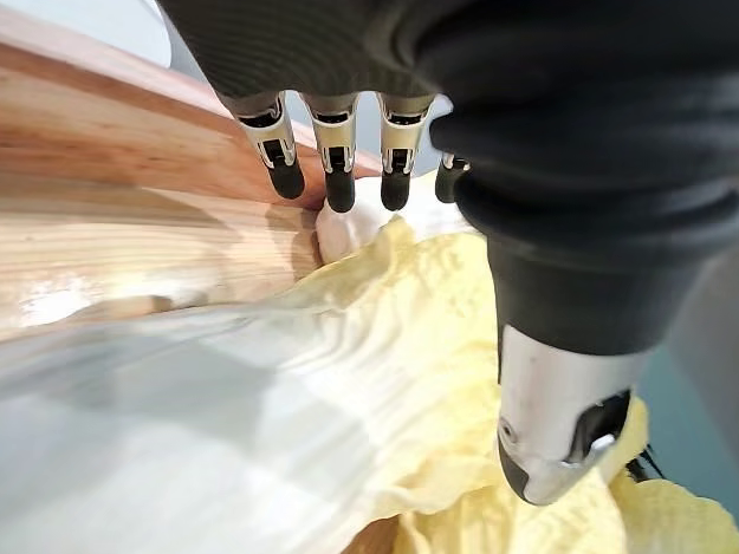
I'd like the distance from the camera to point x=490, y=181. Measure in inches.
It's roughly 2.9 inches from the lens.

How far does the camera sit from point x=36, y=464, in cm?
About 12.7 centimetres from the camera.

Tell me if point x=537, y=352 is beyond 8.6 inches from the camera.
no

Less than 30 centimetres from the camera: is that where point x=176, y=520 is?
yes

